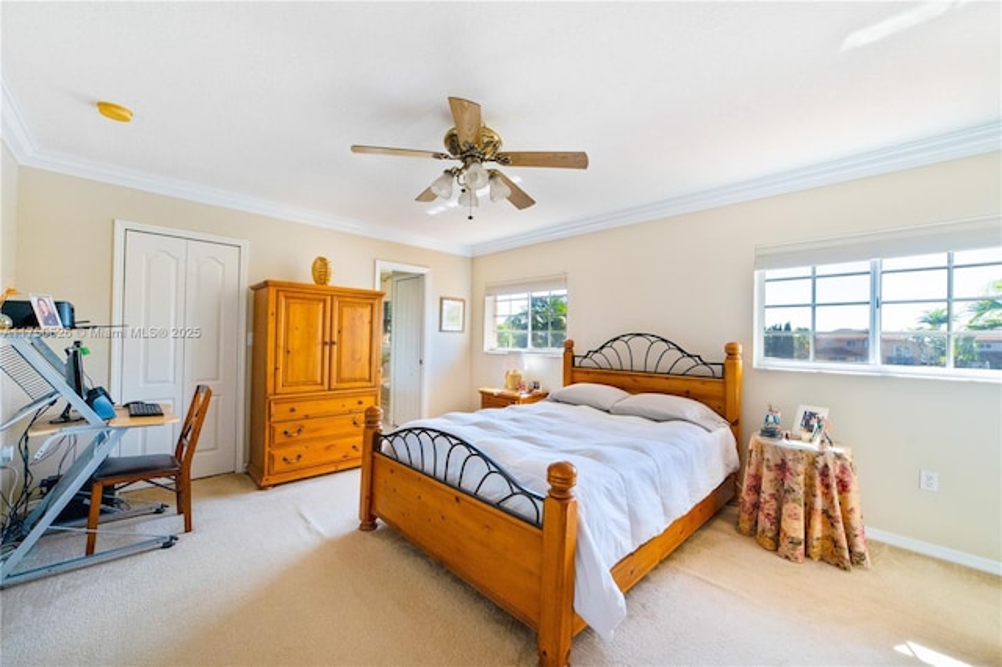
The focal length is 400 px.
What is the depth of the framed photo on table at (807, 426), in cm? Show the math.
Edge pixels: (813, 406), (806, 441)
True span ≈ 24.0 cm
Apparent span = sqrt((813 - 806)^2 + (441 - 406)^2) = 36 px
Distance from the camera = focal length * true span / apparent span = 400 * 24.0 / 36 = 266.7 cm
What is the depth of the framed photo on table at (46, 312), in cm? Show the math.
Edge pixels: (40, 295), (52, 330)
True span ≈ 18.5 cm
Apparent span = sqrt((52 - 40)^2 + (330 - 295)^2) = 37 px
Distance from the camera = focal length * true span / apparent span = 400 * 18.5 / 37 = 200.0 cm
